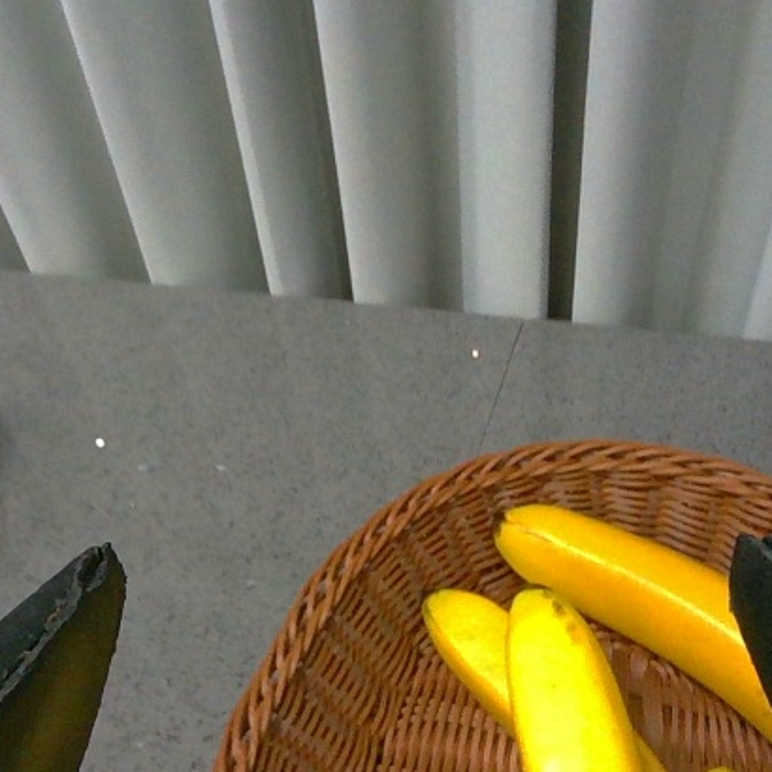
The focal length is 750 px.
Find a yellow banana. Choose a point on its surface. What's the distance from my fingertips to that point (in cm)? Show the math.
Where the fingertips would meet: pixel (400, 559), depth: about 10.0 cm
Yellow banana: pixel (627, 580), depth: about 30.8 cm
Forward = object depth - fingertip depth = 30.8 - 10.0 = 20.8 cm
Right of the fingertips: about 11.0 cm
Down from the fingertips: about 5.6 cm
Total distance = sqrt(forward^2 + right^2 + down^2) = sqrt(20.8^2 + 11.0^2 + 5.6^2) = 24.2 cm
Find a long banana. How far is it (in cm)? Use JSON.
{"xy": [467, 626], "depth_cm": 30.7}
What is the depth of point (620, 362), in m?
0.50
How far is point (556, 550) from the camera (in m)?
0.32
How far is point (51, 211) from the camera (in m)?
0.68
